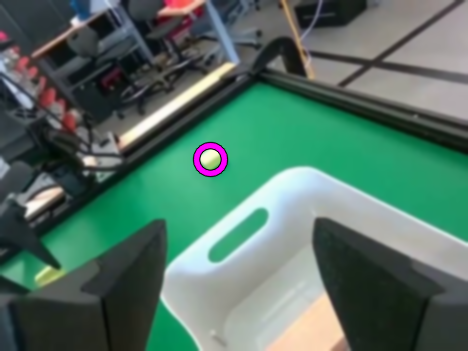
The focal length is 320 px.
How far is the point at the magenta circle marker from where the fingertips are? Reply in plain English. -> Distance from the fingertips to the point at the magenta circle marker: 31.6 centimetres.
